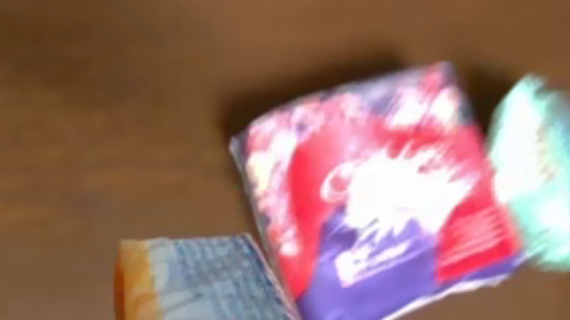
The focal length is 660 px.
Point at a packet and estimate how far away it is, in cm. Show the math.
Location: (386, 229)
Edges: (333, 90), (419, 307)
Apparent span = √((419 − 333)² + (307 − 90)²) = 233 px
Physical span ≈ 12.2 cm
Distance = focal length × physical span / apparent span = 660 × 12.2 / 233 = 34.6 cm
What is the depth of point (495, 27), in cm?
43.9
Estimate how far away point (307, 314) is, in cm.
33.3
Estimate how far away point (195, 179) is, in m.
0.38
